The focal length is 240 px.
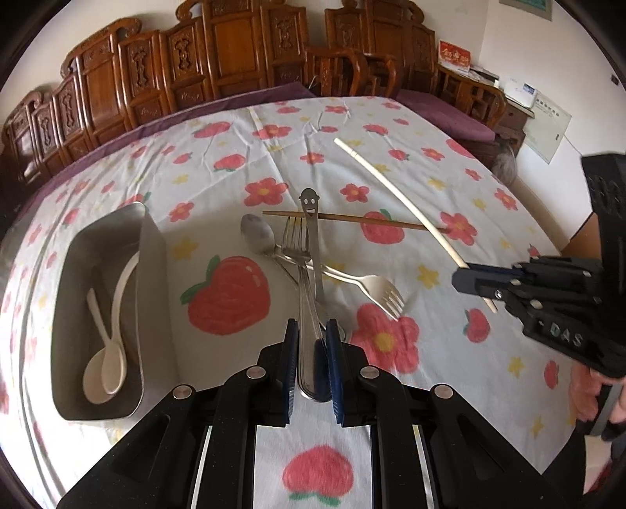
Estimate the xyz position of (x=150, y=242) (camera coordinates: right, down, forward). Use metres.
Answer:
(-0.152, -0.023, 0.188)

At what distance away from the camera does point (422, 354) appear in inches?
6.91

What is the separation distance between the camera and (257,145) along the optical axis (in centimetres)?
35.0

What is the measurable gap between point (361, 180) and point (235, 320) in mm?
231

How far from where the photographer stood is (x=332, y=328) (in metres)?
0.111

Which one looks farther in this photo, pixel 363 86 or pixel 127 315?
pixel 363 86

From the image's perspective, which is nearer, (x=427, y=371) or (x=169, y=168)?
(x=427, y=371)

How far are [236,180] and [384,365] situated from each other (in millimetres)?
279

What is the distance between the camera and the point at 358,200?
10.82 inches

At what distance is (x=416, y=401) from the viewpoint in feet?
0.223

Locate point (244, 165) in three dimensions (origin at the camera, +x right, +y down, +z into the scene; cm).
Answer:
(-9.8, -14.5, 31.7)

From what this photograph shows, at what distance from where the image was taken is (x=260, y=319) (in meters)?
0.192

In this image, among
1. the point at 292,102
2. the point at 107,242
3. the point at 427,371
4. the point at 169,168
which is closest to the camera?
the point at 427,371

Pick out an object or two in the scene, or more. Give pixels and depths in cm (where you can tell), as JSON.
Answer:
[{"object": "steel fork", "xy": [295, 238]}, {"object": "brown chopstick", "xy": [351, 219], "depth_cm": 25.7}, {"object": "pale fork", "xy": [385, 294], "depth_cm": 19.2}, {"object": "steel spoon", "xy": [255, 233]}, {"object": "metal tray", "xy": [150, 250], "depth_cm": 18.5}, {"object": "smiley-handled utensil", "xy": [310, 204]}]

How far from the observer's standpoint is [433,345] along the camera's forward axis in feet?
0.588

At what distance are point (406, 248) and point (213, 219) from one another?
21.5 cm

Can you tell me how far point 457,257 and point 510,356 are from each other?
0.133 metres

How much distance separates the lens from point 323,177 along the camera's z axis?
30.0 centimetres
